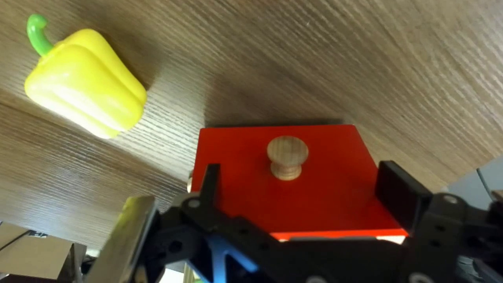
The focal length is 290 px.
the knob measured width: 2 centimeters
estimated depth of the knob: 17 centimeters
